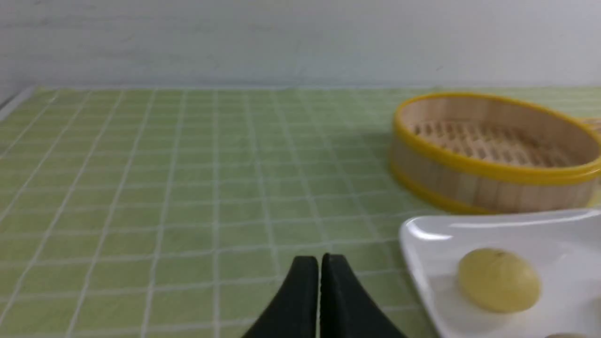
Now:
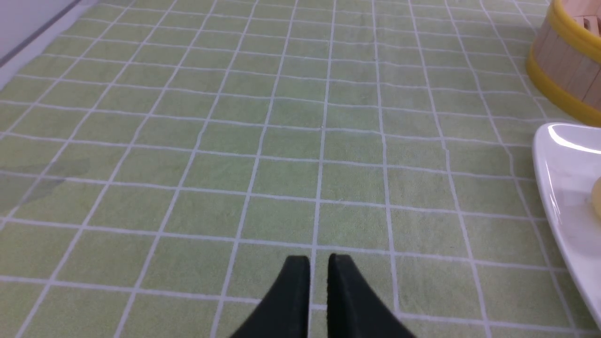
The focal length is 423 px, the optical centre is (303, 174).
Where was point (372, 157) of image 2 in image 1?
[264, 273]
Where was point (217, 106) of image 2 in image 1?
[100, 246]
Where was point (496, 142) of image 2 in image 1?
[374, 239]
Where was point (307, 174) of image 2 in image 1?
[201, 303]
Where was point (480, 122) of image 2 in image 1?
[357, 223]
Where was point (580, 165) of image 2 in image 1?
[444, 250]
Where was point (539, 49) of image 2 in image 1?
[394, 153]
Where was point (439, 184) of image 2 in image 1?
hidden
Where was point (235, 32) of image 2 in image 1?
[117, 167]
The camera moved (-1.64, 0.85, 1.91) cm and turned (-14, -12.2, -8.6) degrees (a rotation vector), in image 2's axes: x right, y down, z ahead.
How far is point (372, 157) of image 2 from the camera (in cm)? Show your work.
Match in image 1: (264, 273)
Lens distortion: small
Corrected for the turn = (264, 273) rotated by (14, 12.2, 8.6) degrees = (348, 168)
Parallax in x = 348 - 372 = -24 px
Pixels from centre = 348 - 303 = 45 px
Depth = (focal length * move right - pixels from centre * move ahead) / parallax = (423 * (-1.64) - 45 * 1.91) / (-24) = (-693.72 - 85.95) / (-24) = -779.67 / (-24) = 32.5 cm
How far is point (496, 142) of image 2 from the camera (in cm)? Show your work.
Match in image 1: (374, 239)
Lens distortion: small
Corrected for the turn = (374, 239) rotated by (14, 12.2, 8.6) degrees = (467, 153)
Parallax in x = 467 - 496 = -29 px
Pixels from centre = 467 - 303 = 164 px
Depth = (focal length * move right - pixels from centre * move ahead) / parallax = (423 * (-1.64) - 164 * 1.91) / (-29) = (-693.72 - 313.24) / (-29) = -1006.96 / (-29) = 34.7 cm
